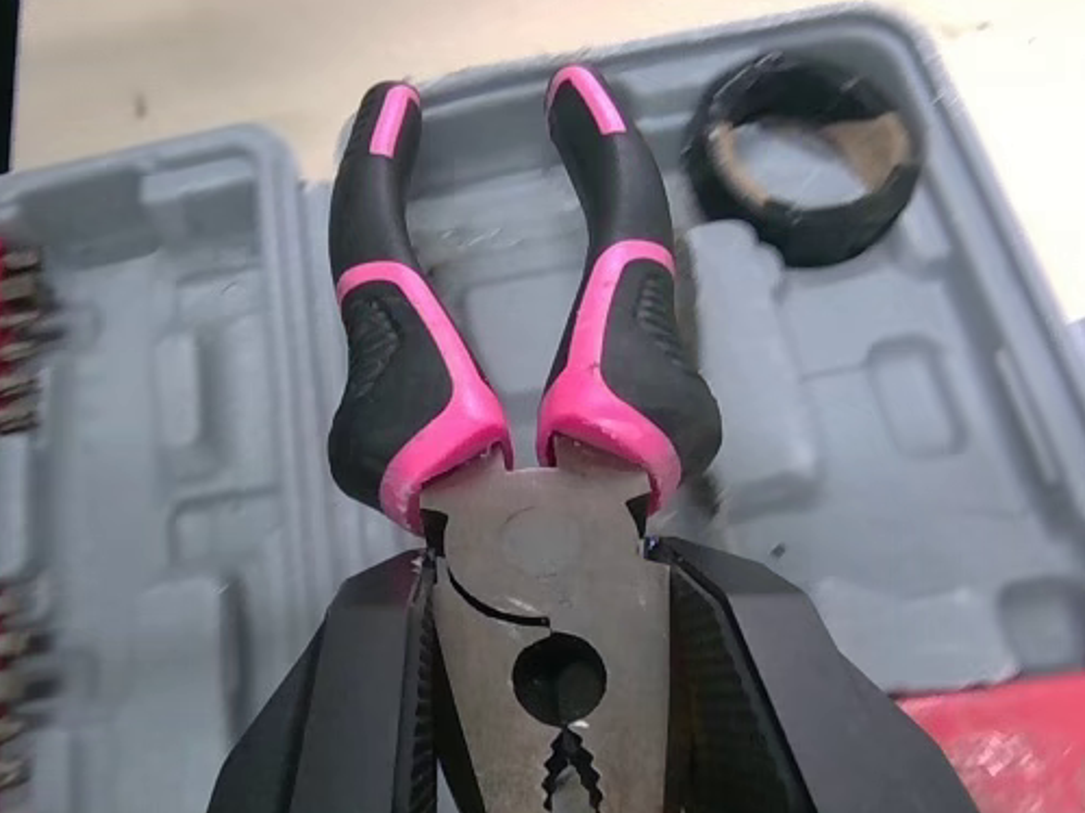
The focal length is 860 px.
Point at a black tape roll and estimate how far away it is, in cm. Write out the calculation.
Location: (790, 88)
Edges: (703, 101), (898, 212)
Size in pixels = sqrt((898 - 703)^2 + (212 - 101)^2) = 224 px
Actual size: about 4.3 cm
Depth = focal length * actual size / size in pixels = 860 * 4.3 / 224 = 16.5 cm
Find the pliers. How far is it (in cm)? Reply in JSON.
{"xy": [553, 722], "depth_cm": 8.3}
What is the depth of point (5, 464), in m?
0.166
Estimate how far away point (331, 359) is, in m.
0.164
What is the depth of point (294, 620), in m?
0.146
